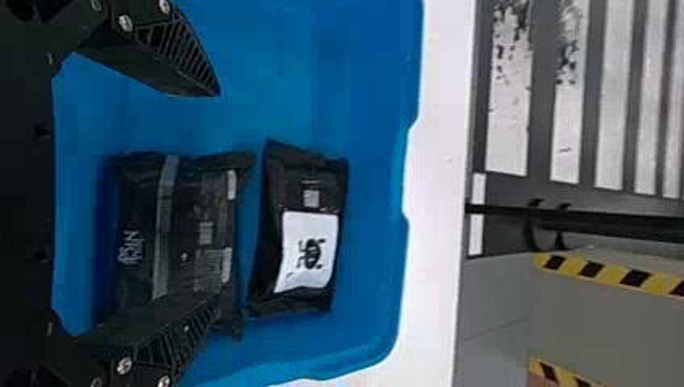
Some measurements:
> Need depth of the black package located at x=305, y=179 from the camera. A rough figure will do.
288 millimeters.
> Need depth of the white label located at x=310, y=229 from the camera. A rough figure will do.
286 millimeters.
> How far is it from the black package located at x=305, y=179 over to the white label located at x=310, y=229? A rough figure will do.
41 millimeters.
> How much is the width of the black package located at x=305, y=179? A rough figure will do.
67 millimeters.
